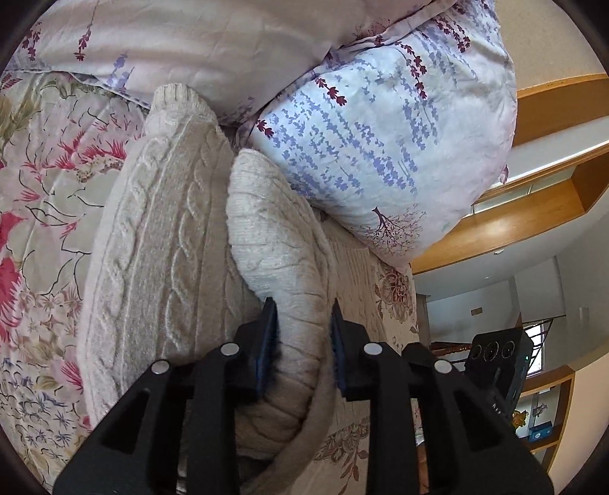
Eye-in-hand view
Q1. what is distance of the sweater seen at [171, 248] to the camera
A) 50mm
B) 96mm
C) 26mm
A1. B

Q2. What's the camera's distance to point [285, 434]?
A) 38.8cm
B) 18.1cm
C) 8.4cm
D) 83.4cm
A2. C

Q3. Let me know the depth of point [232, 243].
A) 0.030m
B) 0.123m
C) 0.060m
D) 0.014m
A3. B

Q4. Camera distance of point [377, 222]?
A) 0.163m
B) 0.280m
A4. B

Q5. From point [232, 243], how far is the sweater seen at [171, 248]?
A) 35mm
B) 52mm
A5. A

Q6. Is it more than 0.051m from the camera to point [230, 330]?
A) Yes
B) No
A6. A

